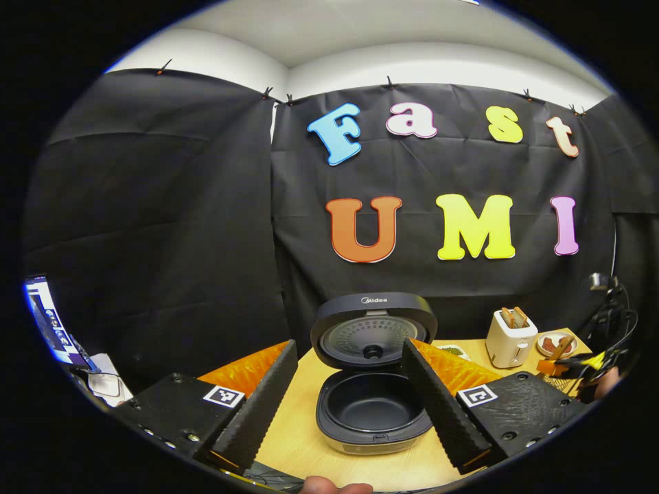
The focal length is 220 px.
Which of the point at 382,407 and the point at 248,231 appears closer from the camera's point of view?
the point at 382,407

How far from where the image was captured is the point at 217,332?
751 mm

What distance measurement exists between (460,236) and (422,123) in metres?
0.573

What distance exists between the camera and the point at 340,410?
1.088 feet

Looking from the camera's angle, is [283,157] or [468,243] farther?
[283,157]

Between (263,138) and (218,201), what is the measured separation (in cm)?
41.8

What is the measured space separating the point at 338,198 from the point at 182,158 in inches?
26.85

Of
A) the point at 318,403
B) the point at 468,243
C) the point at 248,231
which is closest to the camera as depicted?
the point at 318,403

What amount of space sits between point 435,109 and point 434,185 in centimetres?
43.0

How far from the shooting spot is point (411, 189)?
79.6 cm

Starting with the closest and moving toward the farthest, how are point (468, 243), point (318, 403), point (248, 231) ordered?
1. point (318, 403)
2. point (468, 243)
3. point (248, 231)

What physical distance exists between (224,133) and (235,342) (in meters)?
1.013

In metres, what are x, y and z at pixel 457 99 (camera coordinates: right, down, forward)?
(0.554, -0.784, 0.651)

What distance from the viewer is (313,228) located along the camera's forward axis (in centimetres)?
94.9

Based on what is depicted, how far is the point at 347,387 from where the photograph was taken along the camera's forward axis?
363 mm

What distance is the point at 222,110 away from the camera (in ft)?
2.337

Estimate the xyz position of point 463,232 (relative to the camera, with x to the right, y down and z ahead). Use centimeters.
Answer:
(51.2, -6.3, 72.7)

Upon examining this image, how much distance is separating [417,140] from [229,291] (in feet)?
3.424

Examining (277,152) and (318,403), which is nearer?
(318,403)

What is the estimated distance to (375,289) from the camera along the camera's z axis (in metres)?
0.857

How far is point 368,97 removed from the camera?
0.804m

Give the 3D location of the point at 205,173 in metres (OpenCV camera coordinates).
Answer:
(-0.500, -0.327, 0.725)

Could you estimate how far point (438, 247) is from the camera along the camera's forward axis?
0.770 meters
